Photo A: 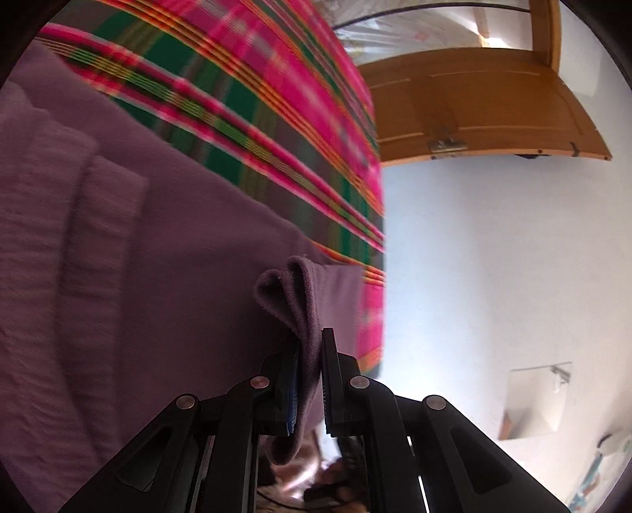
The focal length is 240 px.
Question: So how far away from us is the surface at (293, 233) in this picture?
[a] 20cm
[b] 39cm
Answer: [a]

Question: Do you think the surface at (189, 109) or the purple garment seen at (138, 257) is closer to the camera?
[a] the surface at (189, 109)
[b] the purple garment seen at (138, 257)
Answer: [b]

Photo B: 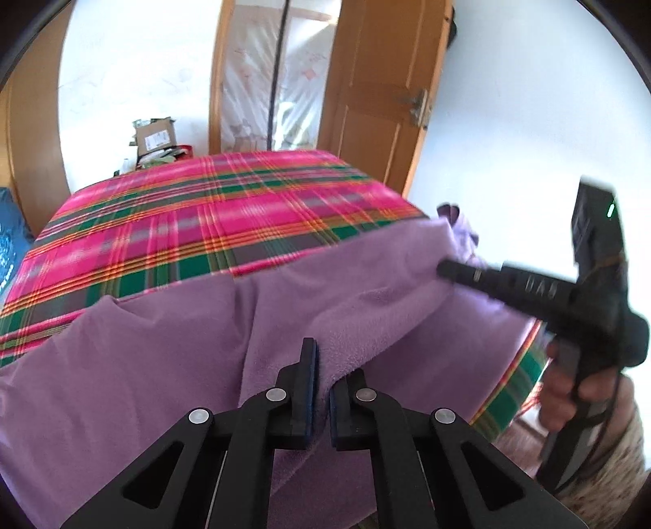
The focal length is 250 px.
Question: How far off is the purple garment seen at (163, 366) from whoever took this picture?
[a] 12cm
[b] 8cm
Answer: [a]

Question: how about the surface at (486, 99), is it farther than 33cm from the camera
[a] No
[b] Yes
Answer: [b]

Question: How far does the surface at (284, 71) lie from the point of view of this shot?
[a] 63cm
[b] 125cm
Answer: [b]

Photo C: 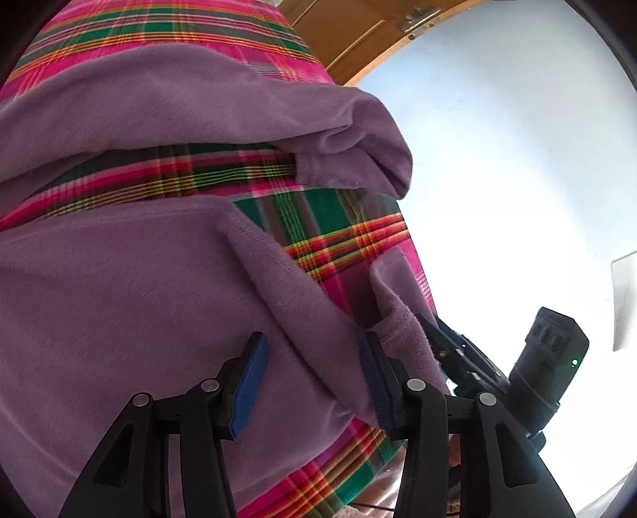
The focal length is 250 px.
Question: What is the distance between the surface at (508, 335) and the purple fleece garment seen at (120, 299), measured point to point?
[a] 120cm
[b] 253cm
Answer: [a]

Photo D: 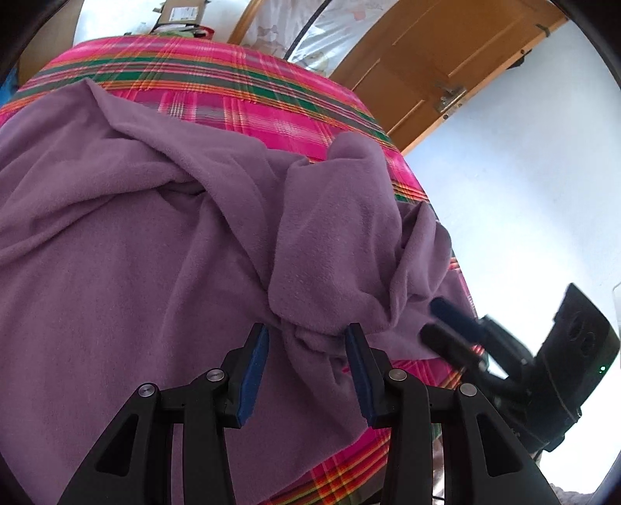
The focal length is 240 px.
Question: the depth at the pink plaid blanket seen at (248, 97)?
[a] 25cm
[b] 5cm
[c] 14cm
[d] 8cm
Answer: [a]

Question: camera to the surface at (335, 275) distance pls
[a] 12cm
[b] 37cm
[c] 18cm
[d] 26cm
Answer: [a]

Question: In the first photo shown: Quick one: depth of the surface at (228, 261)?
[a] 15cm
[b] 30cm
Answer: [a]

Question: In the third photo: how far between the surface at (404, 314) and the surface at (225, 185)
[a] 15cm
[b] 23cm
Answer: [a]

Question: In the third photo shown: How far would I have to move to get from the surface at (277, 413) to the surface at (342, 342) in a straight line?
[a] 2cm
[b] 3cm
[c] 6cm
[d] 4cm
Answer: [c]

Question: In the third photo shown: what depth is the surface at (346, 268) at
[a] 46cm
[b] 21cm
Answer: [b]

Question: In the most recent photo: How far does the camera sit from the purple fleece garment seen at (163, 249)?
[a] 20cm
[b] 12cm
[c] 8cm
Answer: [b]

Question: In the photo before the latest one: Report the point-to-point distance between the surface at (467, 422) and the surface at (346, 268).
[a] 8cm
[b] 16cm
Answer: [b]

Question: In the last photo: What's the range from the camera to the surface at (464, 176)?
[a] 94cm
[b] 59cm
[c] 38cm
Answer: [a]

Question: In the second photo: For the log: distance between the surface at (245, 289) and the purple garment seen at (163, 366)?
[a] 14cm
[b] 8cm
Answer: [b]

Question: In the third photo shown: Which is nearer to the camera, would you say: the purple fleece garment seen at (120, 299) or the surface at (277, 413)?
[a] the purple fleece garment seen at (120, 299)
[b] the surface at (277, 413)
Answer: [a]

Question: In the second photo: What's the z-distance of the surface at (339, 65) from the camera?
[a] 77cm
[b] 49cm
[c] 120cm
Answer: [c]

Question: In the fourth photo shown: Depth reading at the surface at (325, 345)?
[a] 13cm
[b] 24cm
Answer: [a]

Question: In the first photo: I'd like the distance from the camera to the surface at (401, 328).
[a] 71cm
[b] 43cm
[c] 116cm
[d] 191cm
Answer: [c]

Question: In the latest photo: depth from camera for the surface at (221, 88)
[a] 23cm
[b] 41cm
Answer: [a]

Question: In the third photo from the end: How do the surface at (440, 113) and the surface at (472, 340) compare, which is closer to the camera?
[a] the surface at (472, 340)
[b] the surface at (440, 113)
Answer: [a]

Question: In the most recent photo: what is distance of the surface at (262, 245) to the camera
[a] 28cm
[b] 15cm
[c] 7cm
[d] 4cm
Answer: [b]

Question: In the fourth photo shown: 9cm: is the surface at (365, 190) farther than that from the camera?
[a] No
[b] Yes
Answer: [b]

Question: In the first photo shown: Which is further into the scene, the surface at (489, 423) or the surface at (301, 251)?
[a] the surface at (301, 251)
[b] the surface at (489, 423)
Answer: [b]

